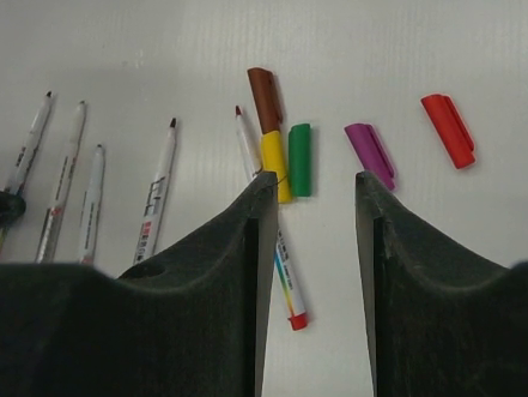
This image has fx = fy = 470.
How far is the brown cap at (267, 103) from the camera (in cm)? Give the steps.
Actual span ≈ 4.0 cm
Edge pixels: (258, 67), (274, 130)
Span in the image = √((274 - 258)² + (130 - 67)²) = 65 px
Depth = focal length × actual span / span in the image = 470 × 4.0 / 65 = 28.9 cm
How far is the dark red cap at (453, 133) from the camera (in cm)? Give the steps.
Actual span ≈ 4.0 cm
Edge pixels: (433, 95), (469, 164)
Span in the image = √((469 - 433)² + (164 - 95)²) = 78 px
Depth = focal length × actual span / span in the image = 470 × 4.0 / 78 = 24.1 cm
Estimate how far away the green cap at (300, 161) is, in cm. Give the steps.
Actual span ≈ 4.1 cm
Edge pixels: (300, 124), (300, 196)
Span in the image = 196 - 124 = 72 px
Depth = focal length × actual span / span in the image = 470 × 4.1 / 72 = 26.8 cm
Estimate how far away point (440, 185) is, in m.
0.251
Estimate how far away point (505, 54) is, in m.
0.249
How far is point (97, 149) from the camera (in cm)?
32.3
